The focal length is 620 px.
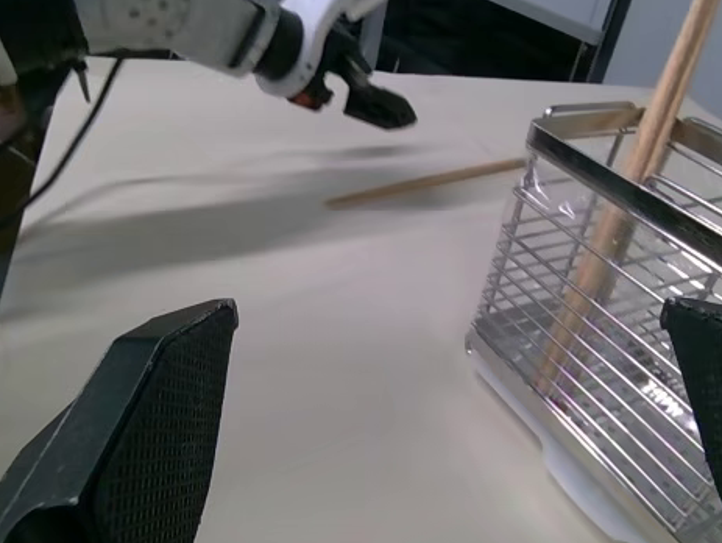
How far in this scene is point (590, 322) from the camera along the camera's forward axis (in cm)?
26.5

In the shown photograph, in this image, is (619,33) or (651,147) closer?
(651,147)

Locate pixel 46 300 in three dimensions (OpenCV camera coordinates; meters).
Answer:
(-0.178, 0.016, 0.347)

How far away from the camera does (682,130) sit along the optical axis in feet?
0.96

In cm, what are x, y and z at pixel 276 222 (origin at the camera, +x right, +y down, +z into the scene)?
(-6.0, -3.5, 44.3)

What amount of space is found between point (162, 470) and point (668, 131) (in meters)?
0.28

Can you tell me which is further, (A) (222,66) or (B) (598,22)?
(B) (598,22)

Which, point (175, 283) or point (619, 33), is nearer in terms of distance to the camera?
point (175, 283)

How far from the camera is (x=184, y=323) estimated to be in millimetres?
85

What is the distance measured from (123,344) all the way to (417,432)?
250mm

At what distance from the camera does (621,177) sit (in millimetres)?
234

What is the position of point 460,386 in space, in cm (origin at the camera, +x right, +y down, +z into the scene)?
(5.5, 6.3, 34.1)

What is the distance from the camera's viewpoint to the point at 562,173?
0.29m

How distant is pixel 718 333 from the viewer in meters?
0.09

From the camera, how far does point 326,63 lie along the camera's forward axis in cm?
45.6

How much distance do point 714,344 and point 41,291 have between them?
353mm

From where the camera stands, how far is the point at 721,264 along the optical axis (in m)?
0.20

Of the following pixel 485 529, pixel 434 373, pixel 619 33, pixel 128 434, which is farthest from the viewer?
pixel 619 33

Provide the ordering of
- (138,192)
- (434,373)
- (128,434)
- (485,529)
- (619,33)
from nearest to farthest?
1. (128,434)
2. (485,529)
3. (434,373)
4. (138,192)
5. (619,33)

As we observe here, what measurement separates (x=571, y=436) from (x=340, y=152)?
350mm

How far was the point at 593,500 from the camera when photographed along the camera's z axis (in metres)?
0.27

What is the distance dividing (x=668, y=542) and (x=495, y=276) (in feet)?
0.46
